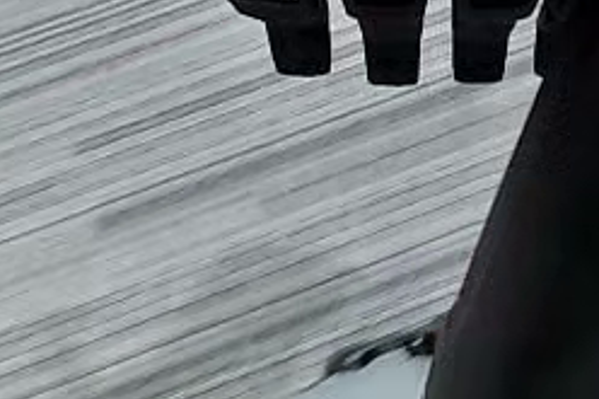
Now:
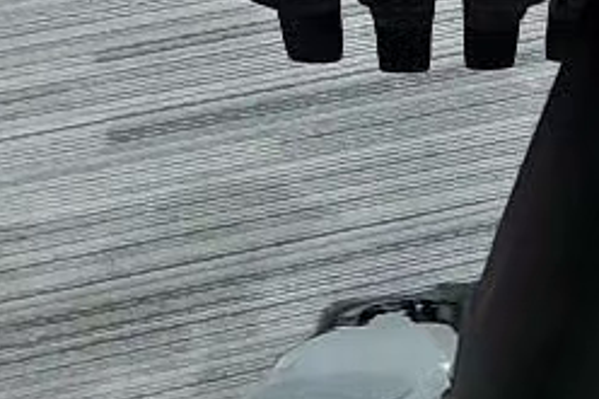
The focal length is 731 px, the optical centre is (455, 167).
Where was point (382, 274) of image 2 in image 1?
[378, 315]
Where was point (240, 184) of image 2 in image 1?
[228, 250]
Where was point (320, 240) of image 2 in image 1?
[314, 291]
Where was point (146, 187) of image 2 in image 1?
[138, 267]
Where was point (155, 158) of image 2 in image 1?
[143, 237]
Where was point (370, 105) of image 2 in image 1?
[350, 148]
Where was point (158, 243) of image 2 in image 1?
[155, 320]
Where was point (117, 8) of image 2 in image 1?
[90, 99]
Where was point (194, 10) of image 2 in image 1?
[163, 89]
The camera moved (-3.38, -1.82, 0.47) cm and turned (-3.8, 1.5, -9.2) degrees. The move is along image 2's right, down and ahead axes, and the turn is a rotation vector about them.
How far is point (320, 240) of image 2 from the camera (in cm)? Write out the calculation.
Match in image 1: (314, 291)
Lens distortion: small
Without the rotation = (314, 291) rotated by (3.8, -1.5, 9.2) degrees = (281, 217)
Shift in x = 281 − 320 = -39 px
Pixels from centre = 281 − 455 = -174 px
Depth = (focal length × move right − pixels from centre × move ahead) ÷ shift = (731 × (-3.38) − (-174) × 0.47) ÷ (-39) = (-2470.78 − (-81.78)) ÷ (-39) = -2389 ÷ (-39) = 61.3 cm
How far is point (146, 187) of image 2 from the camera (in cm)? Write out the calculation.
Match in image 1: (138, 267)
Lens distortion: small
Without the rotation = (138, 267) rotated by (3.8, -1.5, 9.2) degrees = (108, 165)
Shift in x = 108 − 146 = -38 px
Pixels from centre = 108 − 455 = -347 px
Depth = (focal length × move right − pixels from centre × move ahead) ÷ shift = (731 × (-3.38) − (-347) × 0.47) ÷ (-38) = (-2470.78 − (-163.09)) ÷ (-38) = -2307.69 ÷ (-38) = 60.7 cm
